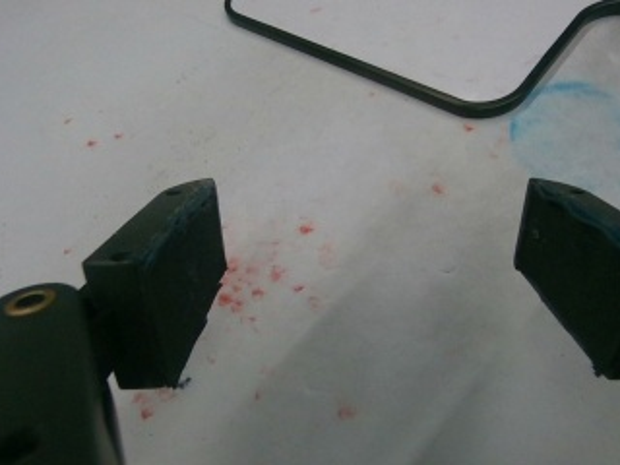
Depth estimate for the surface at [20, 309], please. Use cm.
7.2 centimetres
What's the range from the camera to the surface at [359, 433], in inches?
4.1 inches
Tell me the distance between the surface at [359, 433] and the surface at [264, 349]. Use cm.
3.5 centimetres
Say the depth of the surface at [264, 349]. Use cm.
12.1 centimetres
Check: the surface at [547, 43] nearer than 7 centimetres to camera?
no
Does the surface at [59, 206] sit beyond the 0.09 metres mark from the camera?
yes
